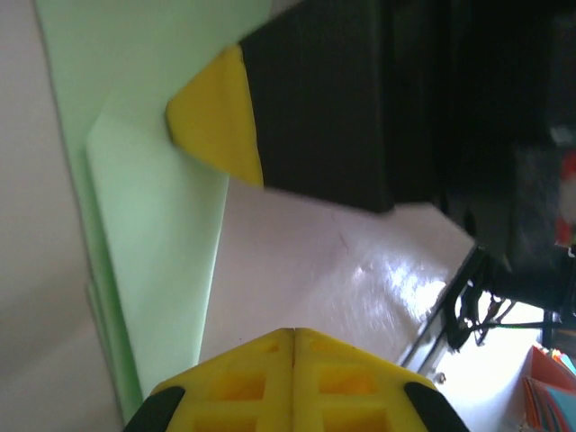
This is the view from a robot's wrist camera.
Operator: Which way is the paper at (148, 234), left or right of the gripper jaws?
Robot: Left.
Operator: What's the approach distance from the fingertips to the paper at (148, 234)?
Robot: 2.9 centimetres.
